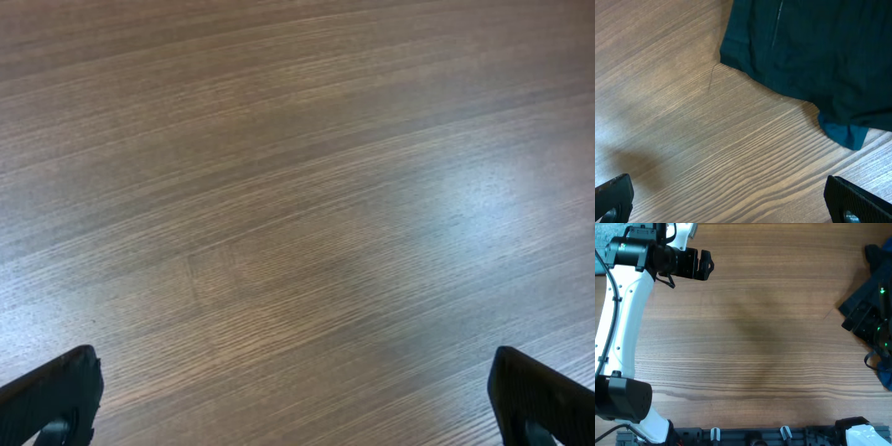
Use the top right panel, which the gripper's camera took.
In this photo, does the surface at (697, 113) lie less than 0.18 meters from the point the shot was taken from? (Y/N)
N
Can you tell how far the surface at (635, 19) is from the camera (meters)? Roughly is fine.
0.43
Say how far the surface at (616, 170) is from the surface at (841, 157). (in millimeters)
447
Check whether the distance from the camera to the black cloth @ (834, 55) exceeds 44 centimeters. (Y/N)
N
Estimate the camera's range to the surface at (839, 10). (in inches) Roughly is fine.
12
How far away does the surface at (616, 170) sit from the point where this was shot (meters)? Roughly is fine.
0.40
